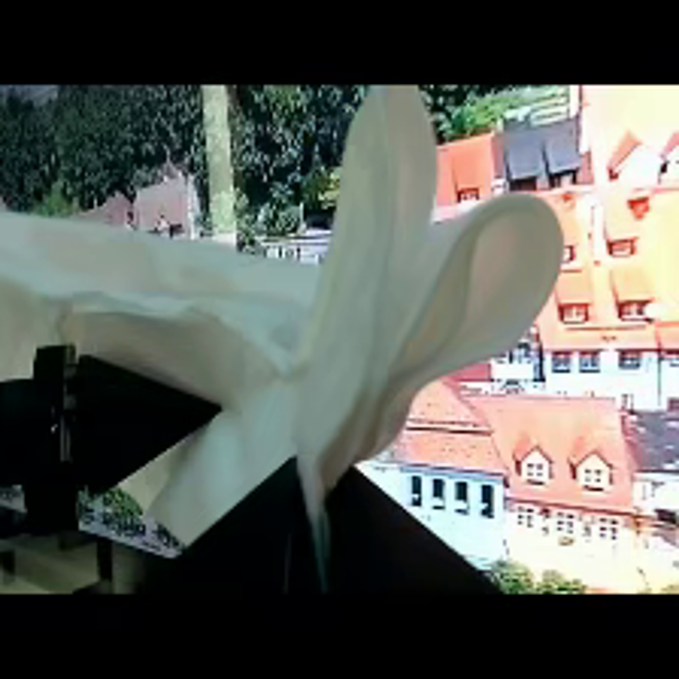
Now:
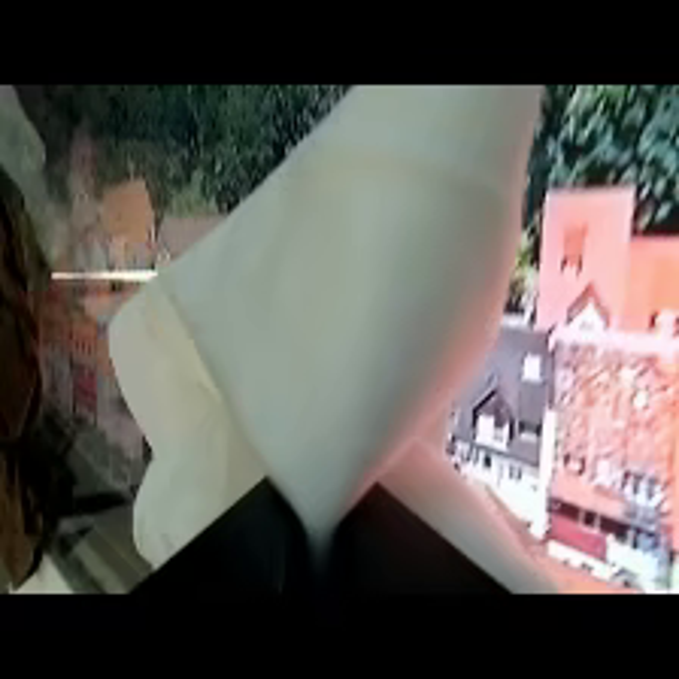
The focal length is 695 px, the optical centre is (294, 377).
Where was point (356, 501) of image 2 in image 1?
on the gripper
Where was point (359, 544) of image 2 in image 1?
on the gripper
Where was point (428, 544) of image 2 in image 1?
on the gripper
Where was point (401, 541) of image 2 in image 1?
on the gripper
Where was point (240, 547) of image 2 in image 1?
on the gripper
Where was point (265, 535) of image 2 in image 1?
on the gripper
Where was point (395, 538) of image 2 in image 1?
on the gripper
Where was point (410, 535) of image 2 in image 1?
on the gripper
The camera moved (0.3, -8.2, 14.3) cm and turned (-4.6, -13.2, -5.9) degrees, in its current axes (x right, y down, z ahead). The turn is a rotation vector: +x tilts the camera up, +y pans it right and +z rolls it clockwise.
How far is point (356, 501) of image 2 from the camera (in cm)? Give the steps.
Same point in image 1: it moves with the camera, so can't triangulate
Depth ~ 13.6 cm
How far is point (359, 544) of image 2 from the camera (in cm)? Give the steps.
Same point in image 1: it moves with the camera, so can't triangulate
Depth ~ 12.2 cm
